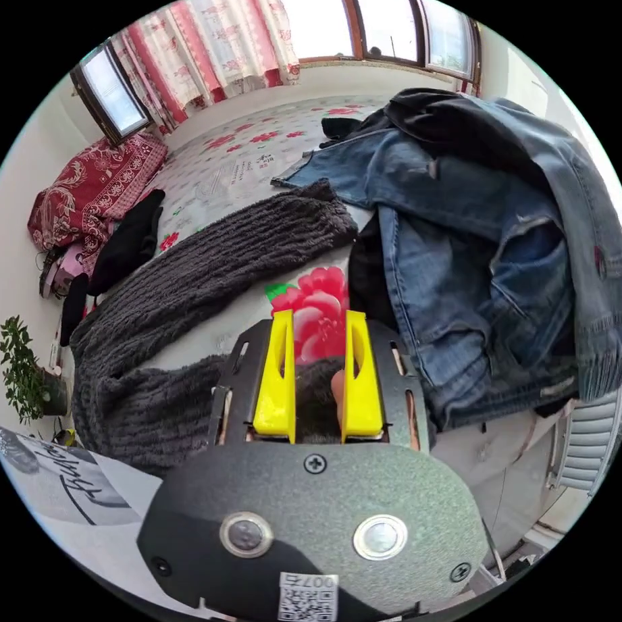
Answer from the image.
* **more distant: the spot at (233, 271) or the spot at (238, 217):** The spot at (238, 217).
* **more distant: the spot at (277, 148) or the spot at (381, 292):** The spot at (277, 148).
* **the spot at (411, 219) depth value:** 30.8 centimeters.
* **distance from camera to the spot at (419, 246):** 28.9 centimeters.
* **distance from camera to the spot at (412, 239):** 29.8 centimeters.
* **the spot at (381, 292) ↔ the spot at (277, 148) distance:** 71.5 centimeters.
* **the spot at (411, 219) → the spot at (238, 217) length:** 37.0 centimeters.
